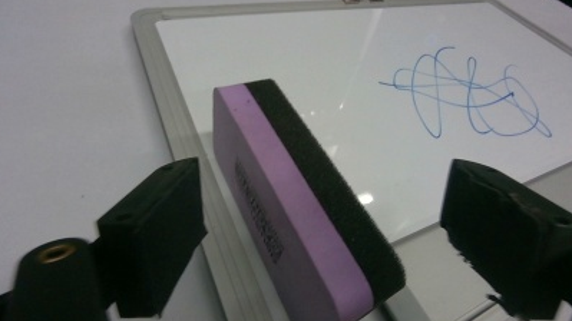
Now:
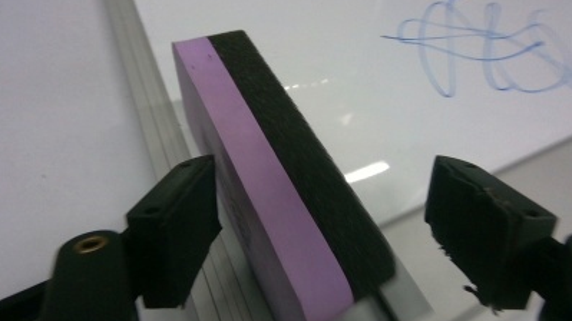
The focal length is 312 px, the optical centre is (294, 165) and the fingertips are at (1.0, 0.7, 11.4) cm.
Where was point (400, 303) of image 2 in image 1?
[403, 314]
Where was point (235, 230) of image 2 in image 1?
[259, 247]
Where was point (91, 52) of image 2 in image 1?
[122, 87]
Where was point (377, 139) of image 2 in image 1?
[376, 173]
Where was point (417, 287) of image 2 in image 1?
[417, 300]
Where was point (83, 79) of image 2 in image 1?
[116, 111]
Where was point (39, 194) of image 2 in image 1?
[78, 212]
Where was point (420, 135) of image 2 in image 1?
[414, 170]
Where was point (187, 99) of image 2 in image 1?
[219, 134]
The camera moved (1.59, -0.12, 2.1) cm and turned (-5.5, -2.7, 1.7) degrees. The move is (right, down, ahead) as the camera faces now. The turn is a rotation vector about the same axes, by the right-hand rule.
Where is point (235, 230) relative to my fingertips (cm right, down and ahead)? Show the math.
Same point in image 1: (259, 247)
Lens distortion: small
Corrected for the turn = (259, 247) rotated by (5.5, 2.7, -1.7) degrees = (276, 216)
Parallax in x = 276 - 235 = 41 px
Pixels from centre = 276 - 294 = -18 px
Depth = (focal length × move right - pixels from centre × move ahead) / parallax = (312 × 1.59 - (-18) × 2.1) / 41 = (496.08 - (-37.8)) / 41 = 533.88 / 41 = 13.0 cm
Right of the camera = (x - centre x) × depth / focal length = (235 - 294) × 13.0 / 312 = -2.5 cm
Down from the camera = (y - centre y) × depth / focal length = (230 - 165) × 13.0 / 312 = 2.7 cm
Offset = (right, down, depth) - fingertips = (-2.5, 2.7, 13.0) - (1.0, 0.7, 11.4) = (-3.5, 2.0, 1.6) cm
Between the fingers? no
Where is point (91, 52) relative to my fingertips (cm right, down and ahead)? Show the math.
Same point in image 1: (122, 87)
Lens distortion: small
Corrected for the turn = (122, 87) rotated by (5.5, 2.7, -1.7) degrees = (134, 62)
Parallax in x = 134 - 91 = 43 px
Pixels from centre = 134 - 294 = -160 px
Depth = (focal length × move right - pixels from centre × move ahead) / parallax = (312 × 1.59 - (-160) × 2.1) / 43 = (496.08 - (-336)) / 43 = 832.08 / 43 = 19.4 cm
Right of the camera ≈ -12.8 cm
Down from the camera ≈ -7.1 cm
Offset = (right, down, depth) - fingertips = (-12.8, -7.1, 19.4) - (1.0, 0.7, 11.4) = (-13.8, -7.8, 8.0) cm
Between the fingers? no
